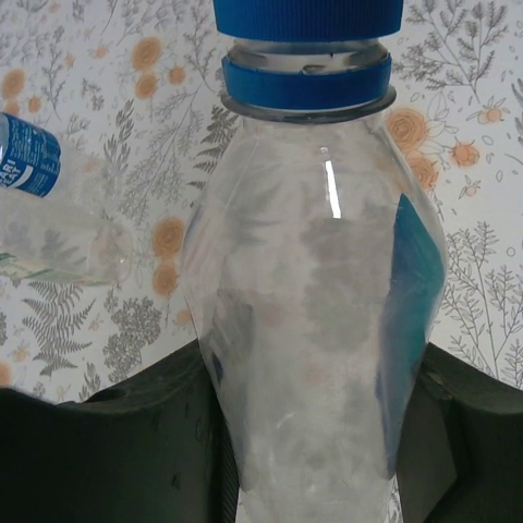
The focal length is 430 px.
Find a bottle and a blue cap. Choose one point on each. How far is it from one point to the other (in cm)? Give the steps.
Bottle: pixel (25, 234), depth ≈ 33.0 cm
Blue cap: pixel (269, 21), depth ≈ 6.0 cm
Offset in the image plane ≈ 21.8 cm
Depth offset = 33.0 - 6.0 = 27.0 cm
Straight-line distance = √(offset in the image plane² + depth offset²) = √(21.8² + 27.0²) = 34.7 cm
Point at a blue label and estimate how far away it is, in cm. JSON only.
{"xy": [29, 166], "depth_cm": 34.8}
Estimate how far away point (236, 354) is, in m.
0.084
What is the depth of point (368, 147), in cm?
7.3
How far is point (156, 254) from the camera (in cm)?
41.4
